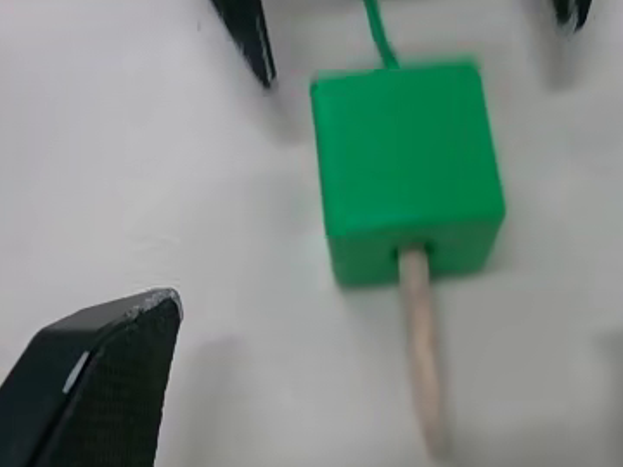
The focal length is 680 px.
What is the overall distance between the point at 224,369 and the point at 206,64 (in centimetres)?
6.6

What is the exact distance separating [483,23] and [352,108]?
0.051 meters

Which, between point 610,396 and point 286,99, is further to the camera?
point 286,99

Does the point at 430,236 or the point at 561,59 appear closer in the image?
the point at 430,236

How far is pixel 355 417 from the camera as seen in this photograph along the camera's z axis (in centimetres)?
11.3

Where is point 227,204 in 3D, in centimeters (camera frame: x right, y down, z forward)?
(-1.6, -0.5, 13.2)

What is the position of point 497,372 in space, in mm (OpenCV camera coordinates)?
(31, 24, 113)

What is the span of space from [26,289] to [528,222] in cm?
9.5

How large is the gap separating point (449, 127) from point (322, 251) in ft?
0.112

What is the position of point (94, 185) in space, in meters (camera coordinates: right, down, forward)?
(-0.043, -0.009, 0.138)

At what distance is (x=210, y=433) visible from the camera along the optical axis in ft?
0.375

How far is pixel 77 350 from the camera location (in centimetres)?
7.3

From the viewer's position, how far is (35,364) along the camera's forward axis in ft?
0.235

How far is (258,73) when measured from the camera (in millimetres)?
125

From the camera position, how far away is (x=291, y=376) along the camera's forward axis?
11.7 cm

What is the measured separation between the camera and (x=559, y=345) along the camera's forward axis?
0.113m

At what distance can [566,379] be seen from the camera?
0.363ft

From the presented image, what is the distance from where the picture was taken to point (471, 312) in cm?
11.8

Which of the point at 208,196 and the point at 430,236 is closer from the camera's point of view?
the point at 430,236
